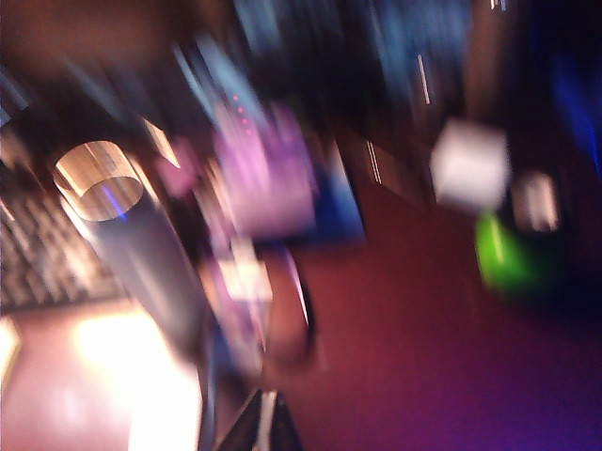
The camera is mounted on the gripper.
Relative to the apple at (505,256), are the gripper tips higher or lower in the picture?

In the picture, the gripper tips appear lower than the apple at (505,256).

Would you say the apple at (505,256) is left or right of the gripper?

Right, as far as I can tell.

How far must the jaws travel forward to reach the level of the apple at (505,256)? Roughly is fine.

0.29 meters in the pointing direction.

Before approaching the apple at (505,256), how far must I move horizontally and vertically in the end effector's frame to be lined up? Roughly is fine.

You'd move 0.20 meters to the right and 0.15 meters down.

